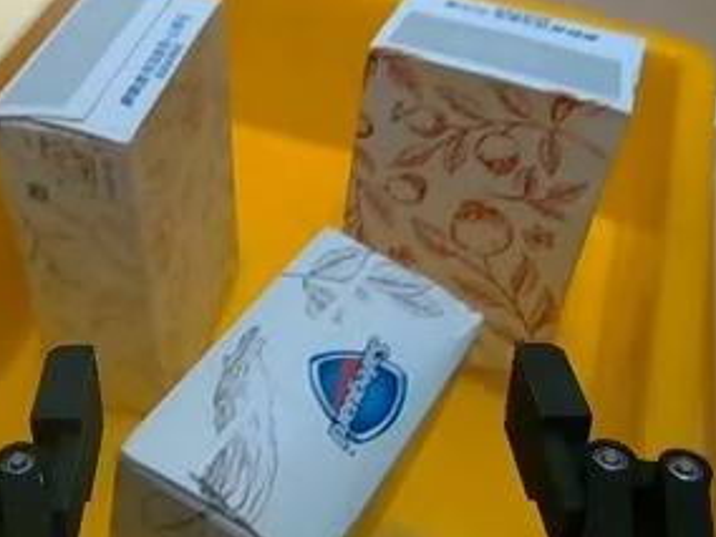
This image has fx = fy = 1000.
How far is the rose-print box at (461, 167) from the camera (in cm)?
24.0
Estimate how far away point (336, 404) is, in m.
0.16
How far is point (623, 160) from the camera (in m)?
0.30
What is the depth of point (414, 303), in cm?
17.3
